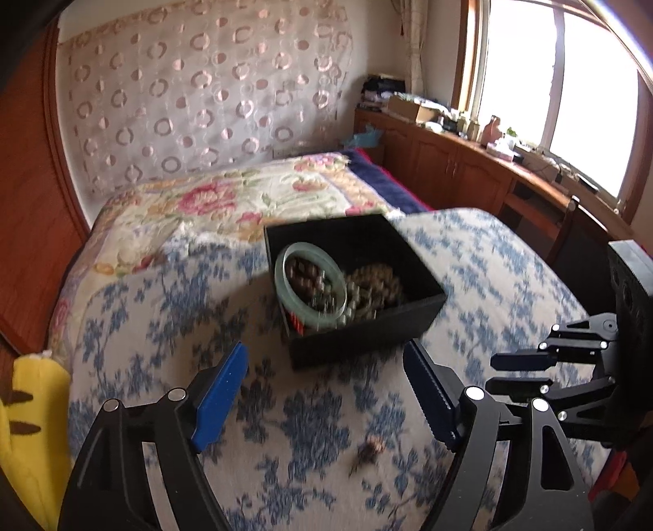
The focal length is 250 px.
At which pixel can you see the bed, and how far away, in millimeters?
[229, 204], 916 millimeters

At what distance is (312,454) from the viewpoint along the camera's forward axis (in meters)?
0.143

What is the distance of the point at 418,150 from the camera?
1.446 meters

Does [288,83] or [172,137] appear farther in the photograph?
[288,83]

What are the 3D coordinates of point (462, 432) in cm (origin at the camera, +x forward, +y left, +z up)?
(5.7, -4.1, -4.6)

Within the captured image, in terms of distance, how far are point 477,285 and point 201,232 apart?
806 mm

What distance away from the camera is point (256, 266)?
271mm

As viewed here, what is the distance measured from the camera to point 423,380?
8.8cm

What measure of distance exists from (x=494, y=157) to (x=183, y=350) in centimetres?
151.0

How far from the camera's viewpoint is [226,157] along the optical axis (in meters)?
1.702

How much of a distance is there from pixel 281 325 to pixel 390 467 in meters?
0.150

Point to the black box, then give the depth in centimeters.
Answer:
(367,327), 16.7 centimeters

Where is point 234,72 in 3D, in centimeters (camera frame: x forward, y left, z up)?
(126.0, 65.3, 146.6)

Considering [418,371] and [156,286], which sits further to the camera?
[156,286]

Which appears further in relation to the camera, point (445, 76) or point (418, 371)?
point (445, 76)

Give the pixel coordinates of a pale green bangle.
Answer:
[310,282]

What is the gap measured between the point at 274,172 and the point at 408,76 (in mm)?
1486

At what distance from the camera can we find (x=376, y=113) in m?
1.660

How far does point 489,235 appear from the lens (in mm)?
351

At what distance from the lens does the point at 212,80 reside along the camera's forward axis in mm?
1227
